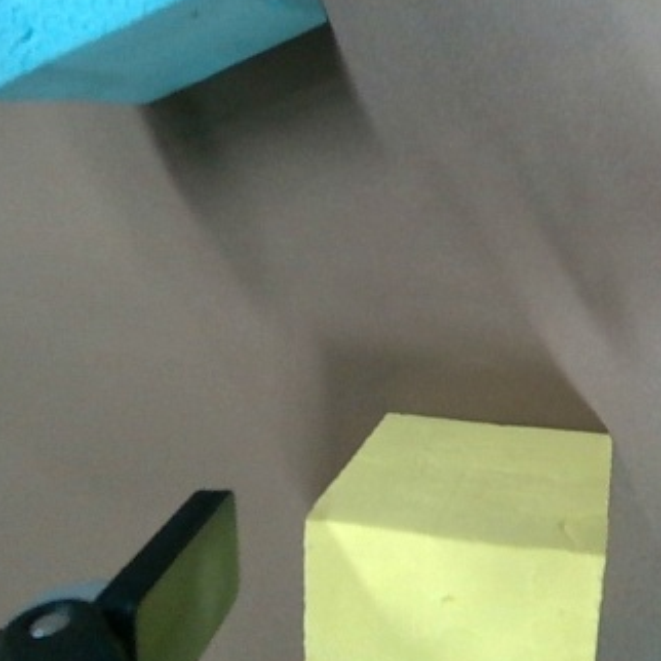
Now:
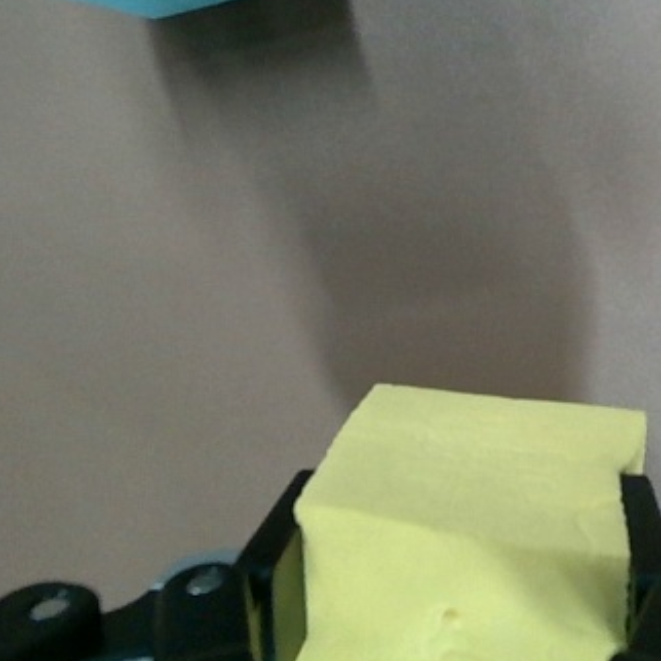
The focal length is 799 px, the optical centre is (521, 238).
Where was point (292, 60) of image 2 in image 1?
[291, 123]
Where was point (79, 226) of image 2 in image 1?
[105, 325]
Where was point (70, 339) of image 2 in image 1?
[115, 441]
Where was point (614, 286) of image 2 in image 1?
out of view
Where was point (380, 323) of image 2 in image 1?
[424, 382]
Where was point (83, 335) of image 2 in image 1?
[126, 435]
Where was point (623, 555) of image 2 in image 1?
moved
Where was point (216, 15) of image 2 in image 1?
[208, 89]
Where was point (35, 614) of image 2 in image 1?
on the gripper
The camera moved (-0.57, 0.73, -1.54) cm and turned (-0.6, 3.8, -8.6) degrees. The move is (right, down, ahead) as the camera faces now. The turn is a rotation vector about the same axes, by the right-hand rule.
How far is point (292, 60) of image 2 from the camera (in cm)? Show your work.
Match in image 1: (291, 123)
Lens distortion: small
Corrected for the turn = (291, 123) rotated by (0.6, -3.8, 8.6) degrees = (253, 74)
Parallax in x = 253 - 292 = -39 px
Pixels from centre = 253 - 521 = -268 px
Depth = (focal length * move right - pixels from centre * move ahead) / parallax = (799 * (-0.57) - (-268) * (-1.54)) / (-39) = (-455.43 - 412.72) / (-39) = -868.15 / (-39) = 22.3 cm
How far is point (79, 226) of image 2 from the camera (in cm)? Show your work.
Match in image 1: (105, 325)
Lens distortion: small
Corrected for the turn = (105, 325) rotated by (0.6, -3.8, 8.6) degrees = (27, 250)
Parallax in x = 27 - 79 = -52 px
Pixels from centre = 27 - 521 = -494 px
Depth = (focal length * move right - pixels from centre * move ahead) / parallax = (799 * (-0.57) - (-494) * (-1.54)) / (-52) = (-455.43 - 760.76) / (-52) = -1216.19 / (-52) = 23.4 cm
